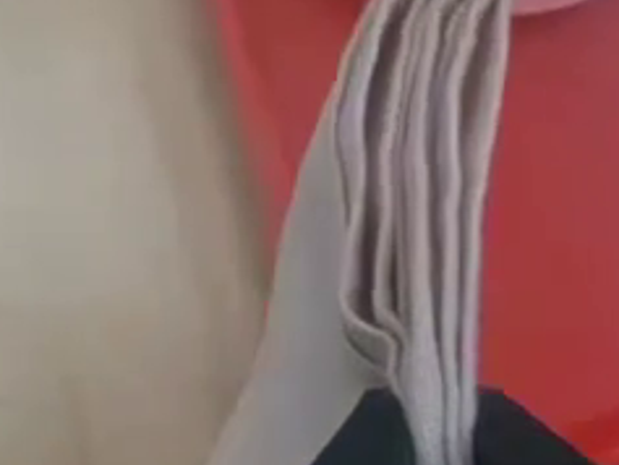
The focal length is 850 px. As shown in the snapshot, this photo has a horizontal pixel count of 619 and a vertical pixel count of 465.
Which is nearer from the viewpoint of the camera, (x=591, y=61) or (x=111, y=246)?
(x=111, y=246)

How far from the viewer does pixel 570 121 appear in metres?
0.396

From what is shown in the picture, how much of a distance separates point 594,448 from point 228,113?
19.8cm

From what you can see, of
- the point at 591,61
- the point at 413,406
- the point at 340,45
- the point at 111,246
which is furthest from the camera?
the point at 591,61

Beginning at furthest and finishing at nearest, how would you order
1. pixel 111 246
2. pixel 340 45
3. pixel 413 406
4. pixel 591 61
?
1. pixel 591 61
2. pixel 340 45
3. pixel 111 246
4. pixel 413 406

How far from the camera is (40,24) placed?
31.3 centimetres

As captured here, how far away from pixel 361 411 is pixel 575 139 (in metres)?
0.328

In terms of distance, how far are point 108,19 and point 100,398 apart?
140 mm

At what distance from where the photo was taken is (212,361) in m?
0.302

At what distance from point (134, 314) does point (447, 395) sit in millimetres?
215

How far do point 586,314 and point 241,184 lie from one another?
0.164 metres

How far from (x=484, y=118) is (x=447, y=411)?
4.8 centimetres

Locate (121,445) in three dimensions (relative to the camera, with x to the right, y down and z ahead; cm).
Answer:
(-6.3, 7.2, 28.3)

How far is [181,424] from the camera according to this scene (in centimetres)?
29.2

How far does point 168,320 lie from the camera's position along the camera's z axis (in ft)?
0.985

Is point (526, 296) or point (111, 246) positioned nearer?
point (111, 246)

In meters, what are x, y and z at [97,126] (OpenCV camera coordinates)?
(-0.076, -0.037, 0.311)

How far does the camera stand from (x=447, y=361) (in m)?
0.101

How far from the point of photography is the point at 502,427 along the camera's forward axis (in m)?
0.089

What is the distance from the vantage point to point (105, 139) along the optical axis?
0.311 meters

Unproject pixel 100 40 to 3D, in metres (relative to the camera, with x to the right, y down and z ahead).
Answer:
(-0.077, -0.070, 0.320)

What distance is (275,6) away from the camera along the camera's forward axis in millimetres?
351
